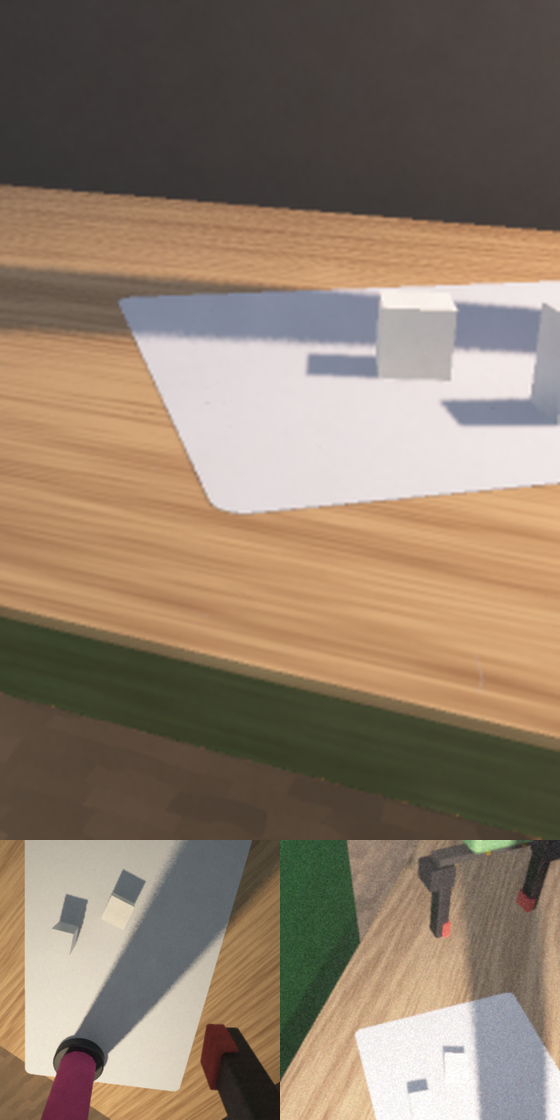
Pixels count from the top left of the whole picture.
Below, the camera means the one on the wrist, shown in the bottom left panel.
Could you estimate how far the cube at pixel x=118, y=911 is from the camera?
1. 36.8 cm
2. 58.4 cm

1

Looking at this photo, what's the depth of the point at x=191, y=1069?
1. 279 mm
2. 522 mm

2

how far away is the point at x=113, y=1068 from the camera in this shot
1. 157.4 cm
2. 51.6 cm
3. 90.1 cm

2

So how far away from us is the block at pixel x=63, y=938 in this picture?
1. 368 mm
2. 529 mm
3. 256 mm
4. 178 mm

1

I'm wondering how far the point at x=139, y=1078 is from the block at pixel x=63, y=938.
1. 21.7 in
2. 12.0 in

2

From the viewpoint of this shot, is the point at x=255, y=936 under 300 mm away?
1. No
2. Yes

1

